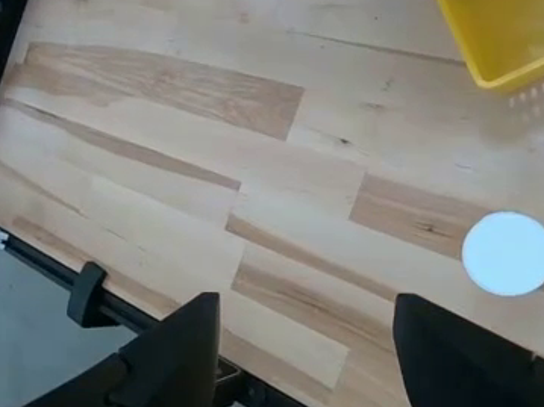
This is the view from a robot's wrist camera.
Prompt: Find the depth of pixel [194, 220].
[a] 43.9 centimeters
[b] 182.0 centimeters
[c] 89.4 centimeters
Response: a

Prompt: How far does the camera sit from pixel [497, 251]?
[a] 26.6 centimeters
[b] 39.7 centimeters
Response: a

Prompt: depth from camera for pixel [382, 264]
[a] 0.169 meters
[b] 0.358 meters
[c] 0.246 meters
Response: b

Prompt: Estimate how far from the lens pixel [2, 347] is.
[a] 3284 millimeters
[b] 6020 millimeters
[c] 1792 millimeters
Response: c

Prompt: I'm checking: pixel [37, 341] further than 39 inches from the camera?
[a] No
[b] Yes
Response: b

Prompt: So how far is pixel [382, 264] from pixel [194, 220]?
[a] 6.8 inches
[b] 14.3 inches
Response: a

